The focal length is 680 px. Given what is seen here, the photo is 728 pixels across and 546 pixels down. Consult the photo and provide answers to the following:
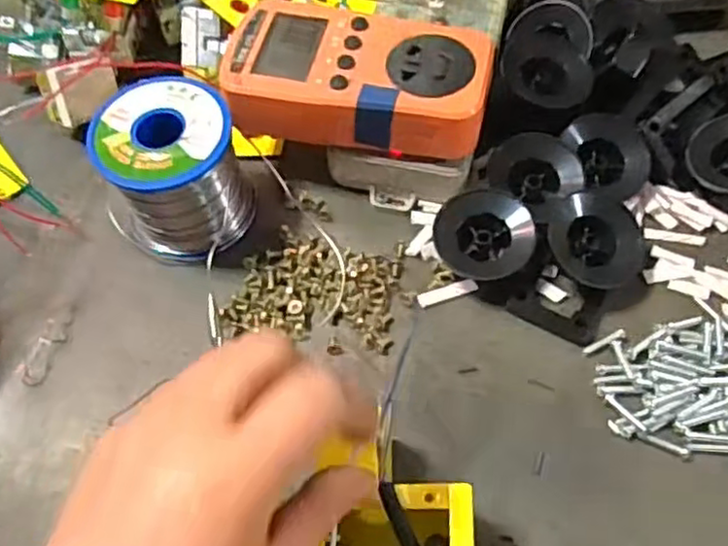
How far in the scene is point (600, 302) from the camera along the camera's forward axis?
331 mm

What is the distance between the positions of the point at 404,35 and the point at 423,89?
0.037 meters

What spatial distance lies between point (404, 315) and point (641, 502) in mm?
135

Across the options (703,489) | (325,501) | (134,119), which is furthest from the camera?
(134,119)

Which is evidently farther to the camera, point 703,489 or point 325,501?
point 703,489

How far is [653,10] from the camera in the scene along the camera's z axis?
1.350ft

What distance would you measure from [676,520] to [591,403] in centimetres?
5.9

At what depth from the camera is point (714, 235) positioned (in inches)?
13.86

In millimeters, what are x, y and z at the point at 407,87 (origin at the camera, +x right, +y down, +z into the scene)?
(21, -86, 323)

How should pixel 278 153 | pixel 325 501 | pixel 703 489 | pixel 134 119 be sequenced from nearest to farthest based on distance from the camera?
pixel 325 501 < pixel 703 489 < pixel 134 119 < pixel 278 153

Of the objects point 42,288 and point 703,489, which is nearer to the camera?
point 703,489

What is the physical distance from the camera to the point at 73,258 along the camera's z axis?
0.362 m

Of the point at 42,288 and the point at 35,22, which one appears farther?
the point at 35,22

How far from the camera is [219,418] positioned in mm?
192

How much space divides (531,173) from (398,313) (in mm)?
100

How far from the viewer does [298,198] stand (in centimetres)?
36.8

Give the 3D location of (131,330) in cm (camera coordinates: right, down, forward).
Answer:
(-11.5, 2.9, 33.7)

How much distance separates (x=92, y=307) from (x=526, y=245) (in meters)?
0.219

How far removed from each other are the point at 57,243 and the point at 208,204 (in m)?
0.091

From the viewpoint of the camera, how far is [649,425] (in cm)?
29.5

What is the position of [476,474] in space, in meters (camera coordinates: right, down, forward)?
(0.049, 0.088, 0.291)

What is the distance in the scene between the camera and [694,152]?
0.362 metres

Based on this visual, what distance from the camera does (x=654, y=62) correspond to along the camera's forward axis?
15.01 inches
